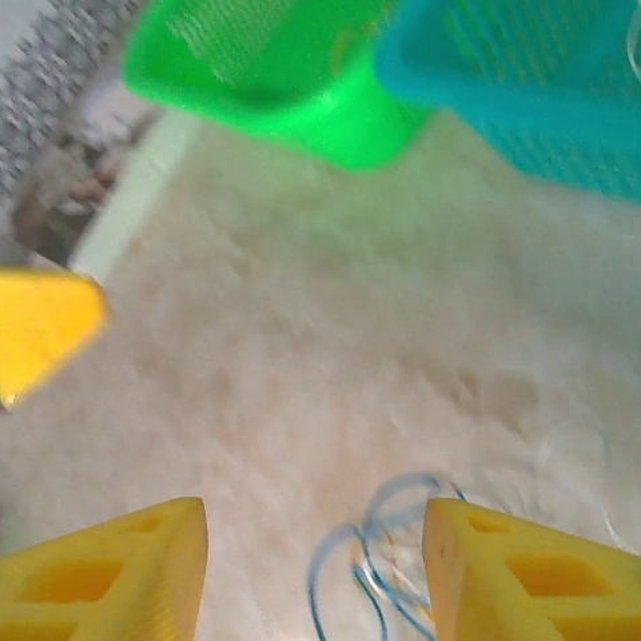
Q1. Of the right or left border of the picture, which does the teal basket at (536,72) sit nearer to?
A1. Right.

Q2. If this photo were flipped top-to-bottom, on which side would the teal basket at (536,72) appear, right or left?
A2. Right.

